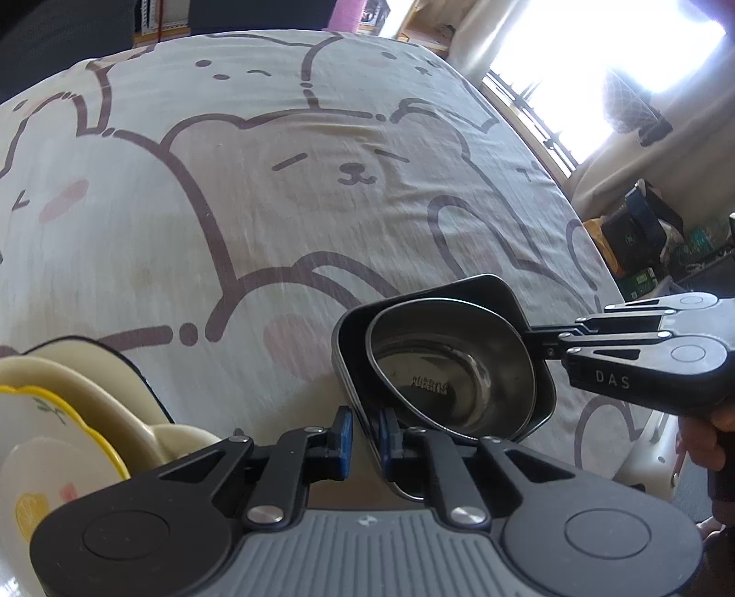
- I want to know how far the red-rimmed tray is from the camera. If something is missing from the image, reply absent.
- absent
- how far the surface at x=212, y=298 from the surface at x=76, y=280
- Approx. 0.103 m.
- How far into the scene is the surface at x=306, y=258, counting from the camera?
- Approx. 0.229 m.
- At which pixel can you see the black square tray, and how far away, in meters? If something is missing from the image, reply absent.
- x=505, y=294, 0.206 m
